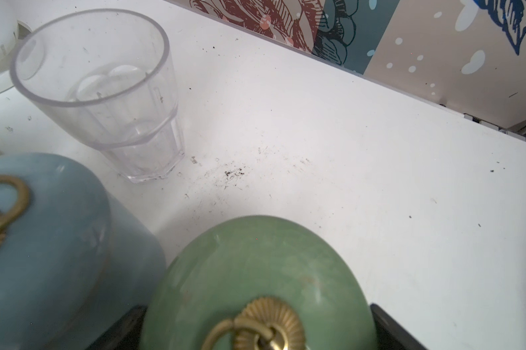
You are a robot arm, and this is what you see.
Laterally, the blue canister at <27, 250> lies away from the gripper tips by 7.6 cm left.
